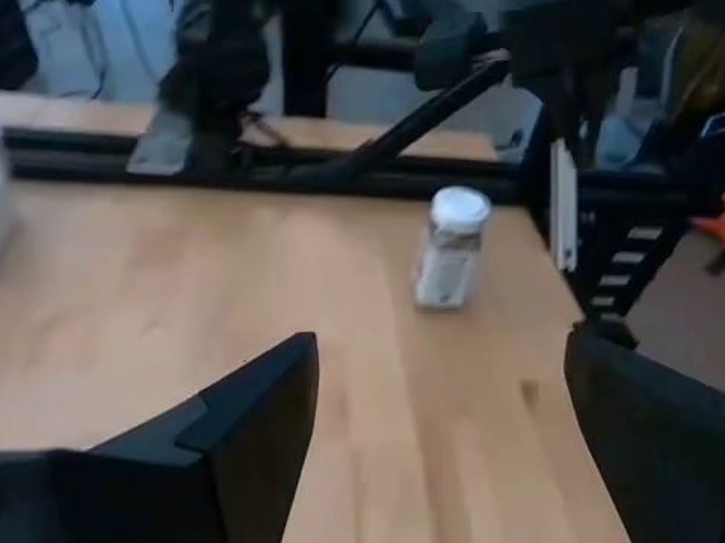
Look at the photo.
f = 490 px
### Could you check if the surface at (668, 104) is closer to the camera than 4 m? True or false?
true

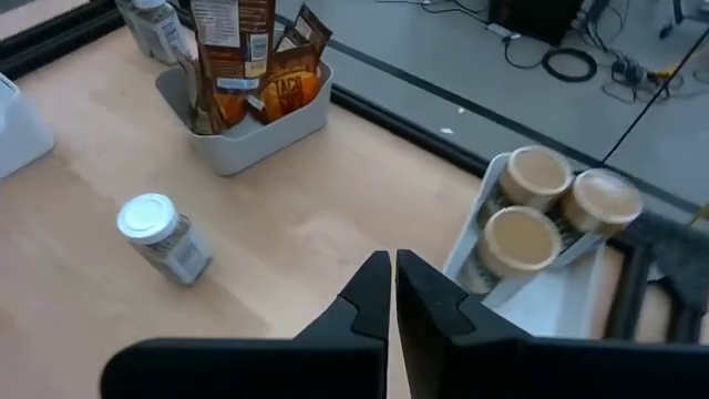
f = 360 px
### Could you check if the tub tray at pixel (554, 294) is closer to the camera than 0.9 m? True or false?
true

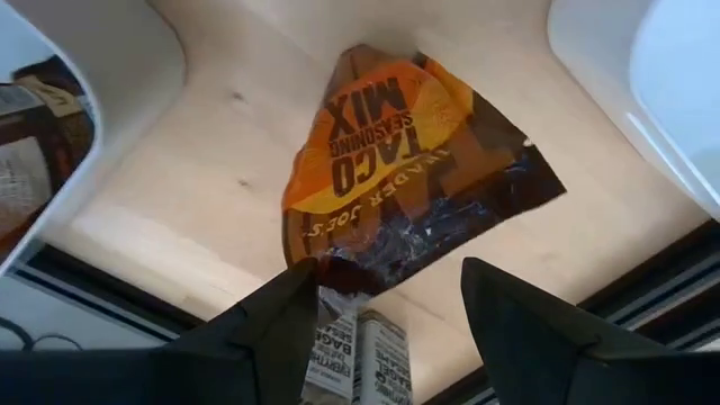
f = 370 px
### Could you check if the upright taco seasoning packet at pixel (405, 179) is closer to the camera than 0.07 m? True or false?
false

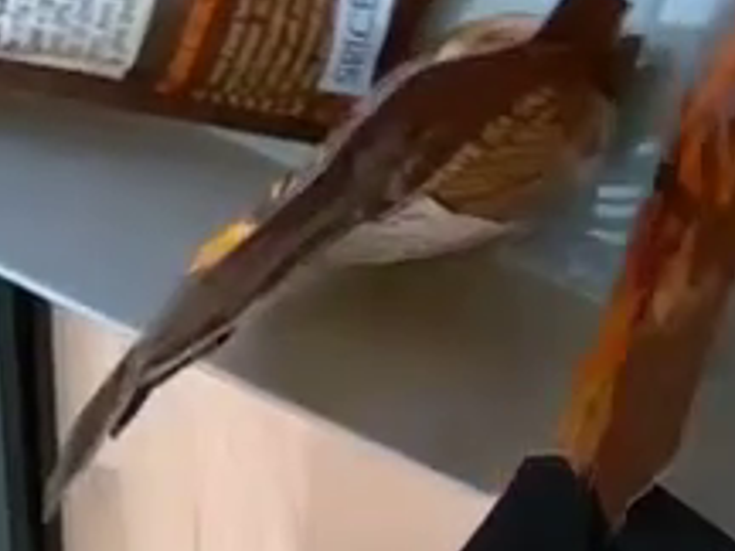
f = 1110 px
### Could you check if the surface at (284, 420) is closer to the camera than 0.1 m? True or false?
false

